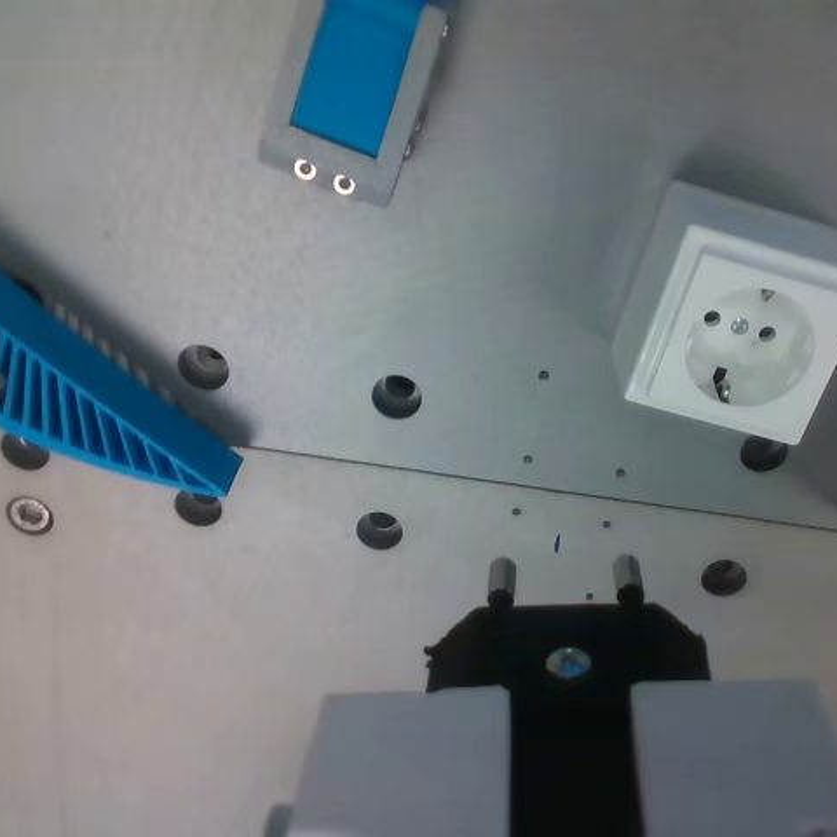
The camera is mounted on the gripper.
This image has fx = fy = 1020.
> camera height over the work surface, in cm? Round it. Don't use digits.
Thirty-four centimetres
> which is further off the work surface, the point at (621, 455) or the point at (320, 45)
The point at (320, 45)
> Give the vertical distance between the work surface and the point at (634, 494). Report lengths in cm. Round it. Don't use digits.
Zero centimetres
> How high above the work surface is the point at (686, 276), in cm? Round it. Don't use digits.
Five centimetres
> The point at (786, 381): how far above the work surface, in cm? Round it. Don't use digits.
Five centimetres
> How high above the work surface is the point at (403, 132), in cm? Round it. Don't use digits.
Four centimetres
